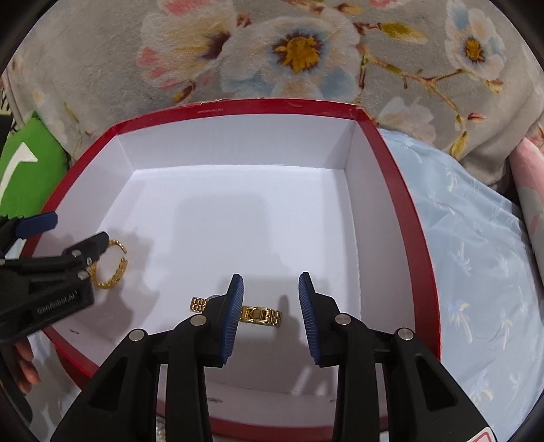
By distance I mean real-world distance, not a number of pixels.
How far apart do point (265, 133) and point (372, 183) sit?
0.130 meters

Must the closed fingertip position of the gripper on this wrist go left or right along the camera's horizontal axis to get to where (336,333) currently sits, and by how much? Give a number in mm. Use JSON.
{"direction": "right", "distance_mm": 23}

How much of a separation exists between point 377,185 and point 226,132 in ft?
0.569

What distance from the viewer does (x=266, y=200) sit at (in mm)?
229

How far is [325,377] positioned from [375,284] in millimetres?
78

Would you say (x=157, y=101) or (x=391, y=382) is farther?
(x=157, y=101)

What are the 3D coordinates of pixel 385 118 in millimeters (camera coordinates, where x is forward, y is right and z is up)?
(294, 196, 192)

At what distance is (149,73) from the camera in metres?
0.231

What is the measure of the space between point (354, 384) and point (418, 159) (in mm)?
309

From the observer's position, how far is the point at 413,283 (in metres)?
0.091

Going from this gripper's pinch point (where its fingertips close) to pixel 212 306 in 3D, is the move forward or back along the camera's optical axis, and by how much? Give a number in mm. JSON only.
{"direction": "back", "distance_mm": 42}

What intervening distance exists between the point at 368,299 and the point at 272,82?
0.311 m

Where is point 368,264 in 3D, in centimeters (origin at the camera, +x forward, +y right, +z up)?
(15.6, 7.6, -2.8)

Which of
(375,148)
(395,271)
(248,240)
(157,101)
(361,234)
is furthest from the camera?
(157,101)

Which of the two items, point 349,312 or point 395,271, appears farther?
point 349,312

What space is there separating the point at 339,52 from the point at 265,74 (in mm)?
116

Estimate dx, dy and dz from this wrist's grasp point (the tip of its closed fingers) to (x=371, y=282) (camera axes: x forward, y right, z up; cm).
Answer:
(1.7, 7.4, -0.5)

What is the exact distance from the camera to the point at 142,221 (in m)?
0.222

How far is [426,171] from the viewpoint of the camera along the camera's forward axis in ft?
0.789

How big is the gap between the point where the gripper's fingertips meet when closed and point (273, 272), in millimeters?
52

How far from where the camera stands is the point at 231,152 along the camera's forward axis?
0.245m

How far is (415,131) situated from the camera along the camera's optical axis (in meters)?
0.295

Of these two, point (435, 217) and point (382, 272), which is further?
point (435, 217)

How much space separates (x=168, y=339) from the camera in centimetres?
6.9

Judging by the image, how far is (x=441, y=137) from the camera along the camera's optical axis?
0.910 feet

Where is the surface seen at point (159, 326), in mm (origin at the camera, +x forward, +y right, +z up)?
(147, -96, -83)

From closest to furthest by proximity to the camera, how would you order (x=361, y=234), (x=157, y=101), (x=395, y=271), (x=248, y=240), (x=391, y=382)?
(x=391, y=382)
(x=395, y=271)
(x=361, y=234)
(x=248, y=240)
(x=157, y=101)
